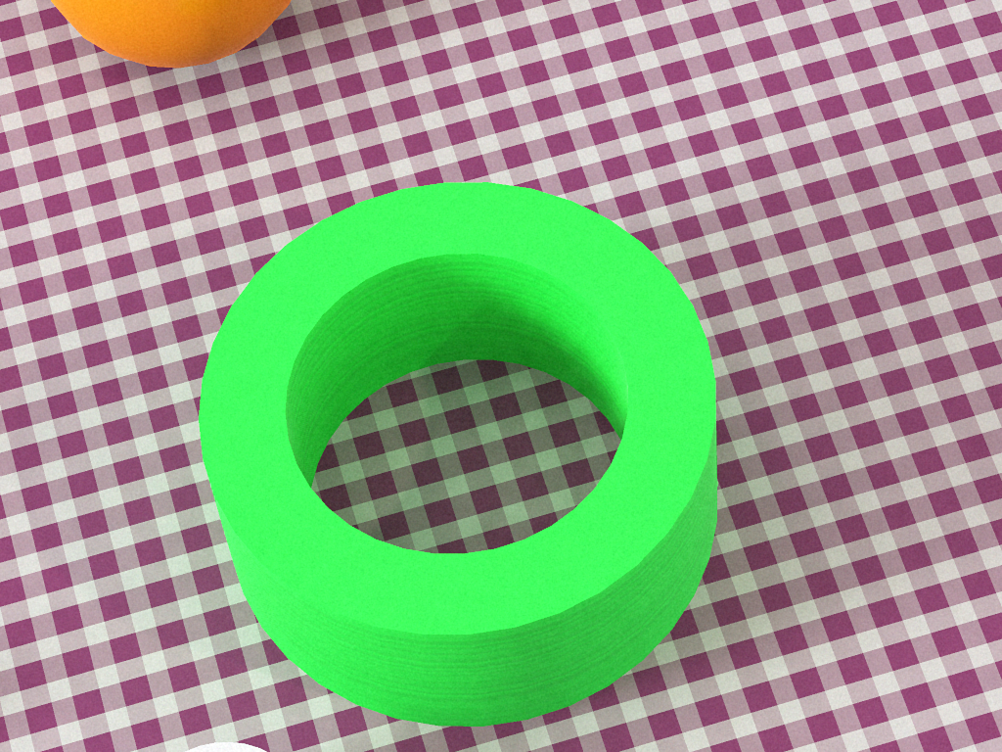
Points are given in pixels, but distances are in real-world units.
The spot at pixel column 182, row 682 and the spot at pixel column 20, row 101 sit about 169 mm from each other.
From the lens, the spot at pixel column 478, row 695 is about 756 mm away.
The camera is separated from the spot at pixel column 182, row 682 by 780 mm.
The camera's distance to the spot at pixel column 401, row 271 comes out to 778 mm.
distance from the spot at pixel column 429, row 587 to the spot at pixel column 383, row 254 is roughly 85 mm
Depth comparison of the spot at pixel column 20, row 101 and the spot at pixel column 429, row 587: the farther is the spot at pixel column 20, row 101.
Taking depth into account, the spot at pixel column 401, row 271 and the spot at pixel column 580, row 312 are 42 mm apart.
